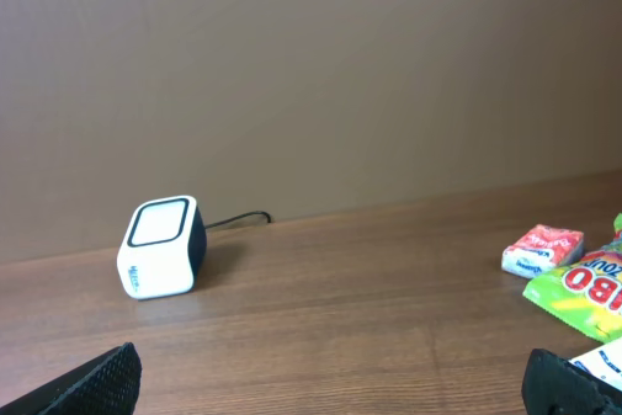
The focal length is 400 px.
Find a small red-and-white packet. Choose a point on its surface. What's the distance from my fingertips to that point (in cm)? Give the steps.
Where the fingertips would meet: at (330, 366), depth ≈ 9.5 cm
Small red-and-white packet: at (549, 246), depth ≈ 41.1 cm
Forward = object depth - fingertip depth = 41.1 - 9.5 = 31.6 cm
Right of the fingertips ≈ 22.6 cm
Down from the fingertips ≈ -0.7 cm
Straight-line distance = √(forward² + right² + down²) = √(31.6² + 22.6² + (-0.7)²) = 38.9 cm
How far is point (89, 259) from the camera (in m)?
0.637
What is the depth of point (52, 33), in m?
0.526
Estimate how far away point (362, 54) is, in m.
0.544
